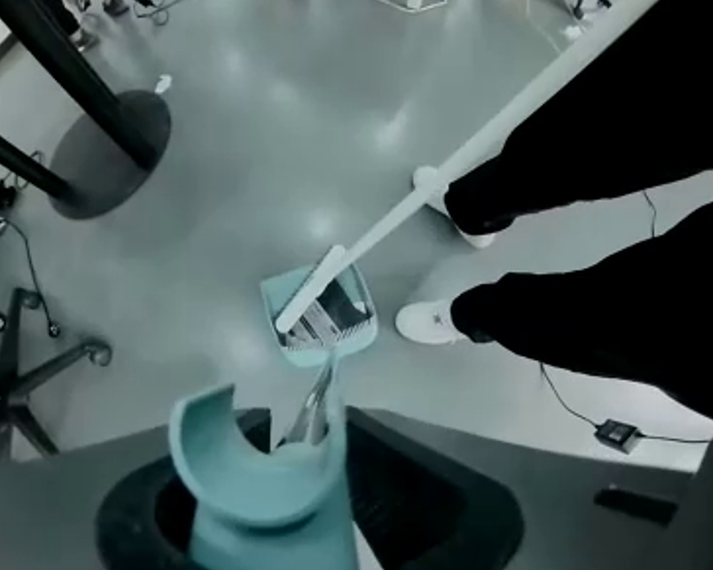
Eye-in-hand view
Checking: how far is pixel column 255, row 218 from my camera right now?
795 mm

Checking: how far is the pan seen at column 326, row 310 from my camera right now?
741 mm

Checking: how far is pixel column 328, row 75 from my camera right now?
913 mm

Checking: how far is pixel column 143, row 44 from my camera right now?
918 mm

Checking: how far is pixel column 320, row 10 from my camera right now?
994 mm

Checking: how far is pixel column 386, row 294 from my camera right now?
784 mm

